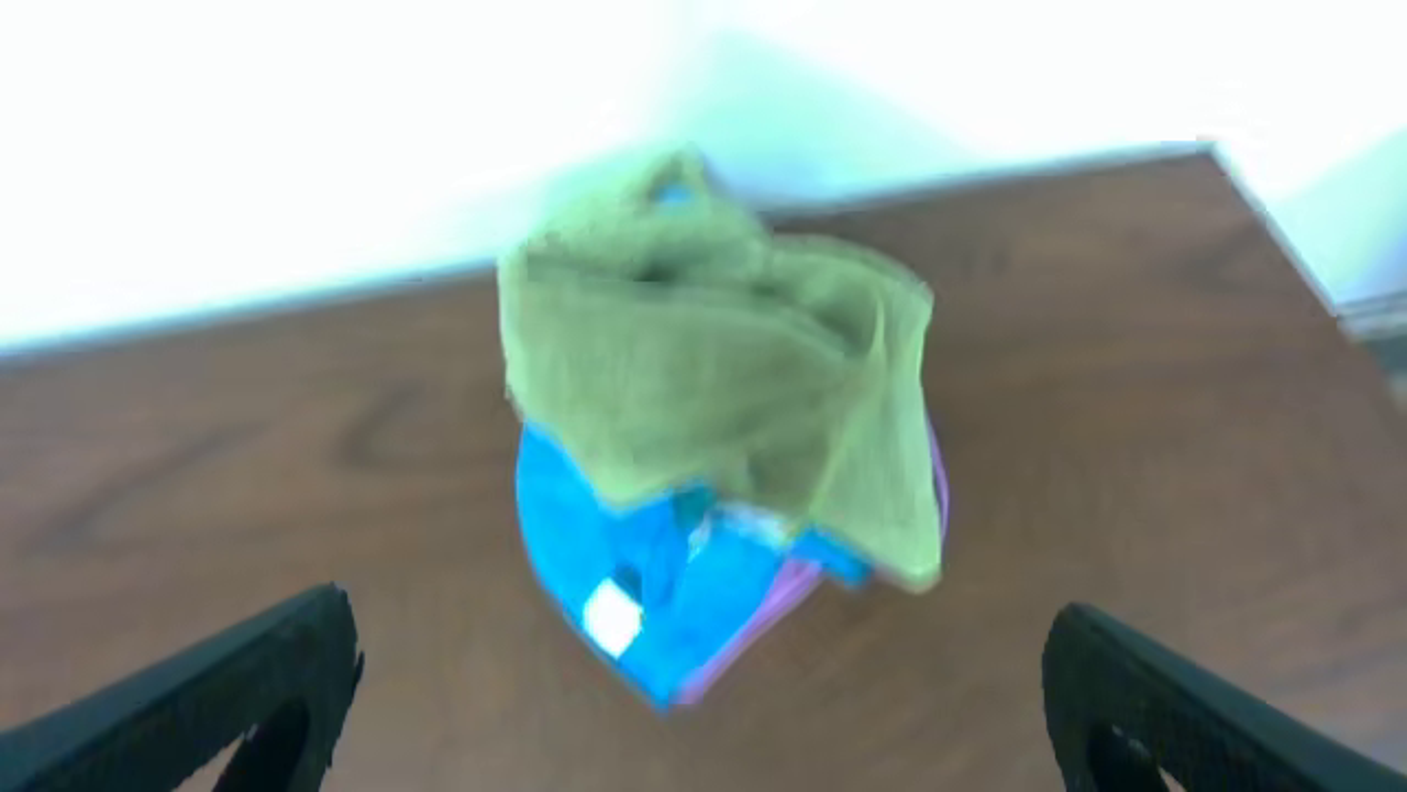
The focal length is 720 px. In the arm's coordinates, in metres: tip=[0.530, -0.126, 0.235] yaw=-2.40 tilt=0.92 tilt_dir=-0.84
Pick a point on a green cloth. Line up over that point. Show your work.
Green cloth: pixel (715, 339)
Going straight down, the gripper lands at: (690, 738)
Gap right in the image ≈ 0.006 m
Gap up in the image ≈ 0.109 m
Image right, in the arm's axes = (cos(yaw), sin(yaw)) = (cos(-2.40), sin(-2.40)) = (-0.737, -0.675)
Image up, in the arm's axes = (-sin(yaw), cos(yaw)) = (0.675, -0.737)
Move = gap right · image right + gap up · image up = 0.006 · (-0.737, -0.675) + 0.109 · (0.675, -0.737) = (0.069, -0.084) m
Goal = tip + move = (0.530, -0.126) + (0.069, -0.084) = (0.599, -0.210) m
Length of the move = √(0.069² + (-0.084)²) = 0.109 m
Lined up already (within 0.02 m)? 0.109 ≥ 0.02, so no
